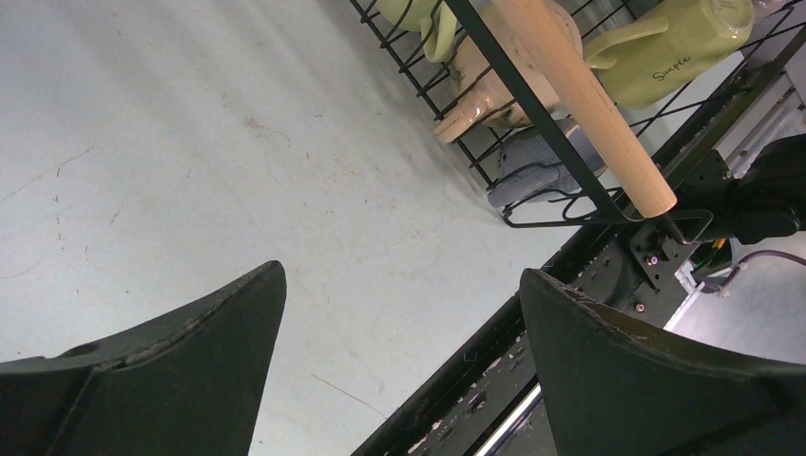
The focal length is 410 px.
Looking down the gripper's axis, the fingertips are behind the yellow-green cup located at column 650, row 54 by 28.7 centimetres.
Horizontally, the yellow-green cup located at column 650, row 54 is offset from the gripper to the right.
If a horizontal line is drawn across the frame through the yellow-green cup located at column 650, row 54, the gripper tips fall below it.
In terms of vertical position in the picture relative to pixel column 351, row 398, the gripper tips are further up.
